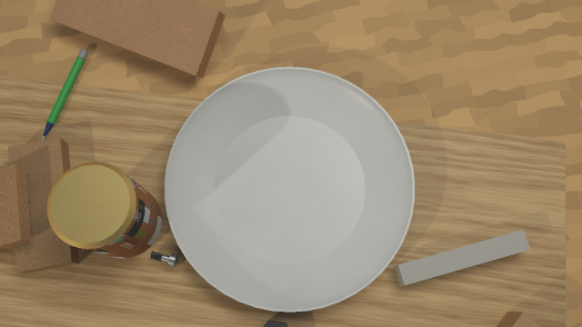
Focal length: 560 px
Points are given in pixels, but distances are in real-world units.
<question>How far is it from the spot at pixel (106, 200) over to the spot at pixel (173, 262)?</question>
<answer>11.2 cm</answer>
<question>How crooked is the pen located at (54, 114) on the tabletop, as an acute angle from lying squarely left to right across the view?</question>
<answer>71°</answer>
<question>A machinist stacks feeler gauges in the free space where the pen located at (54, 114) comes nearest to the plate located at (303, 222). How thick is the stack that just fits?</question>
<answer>13.6 cm</answer>
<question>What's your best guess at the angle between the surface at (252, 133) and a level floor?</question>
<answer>0°</answer>
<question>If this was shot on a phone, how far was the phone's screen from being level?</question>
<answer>14°</answer>
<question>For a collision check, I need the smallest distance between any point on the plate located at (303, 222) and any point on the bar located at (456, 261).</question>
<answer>1.0 cm</answer>
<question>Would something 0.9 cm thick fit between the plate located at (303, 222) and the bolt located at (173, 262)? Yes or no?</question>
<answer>Yes</answer>
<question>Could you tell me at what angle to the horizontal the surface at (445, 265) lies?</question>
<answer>0°</answer>
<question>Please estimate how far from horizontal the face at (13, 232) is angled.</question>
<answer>26°</answer>
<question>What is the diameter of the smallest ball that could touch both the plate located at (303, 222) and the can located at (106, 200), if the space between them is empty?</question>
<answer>0.9 cm</answer>
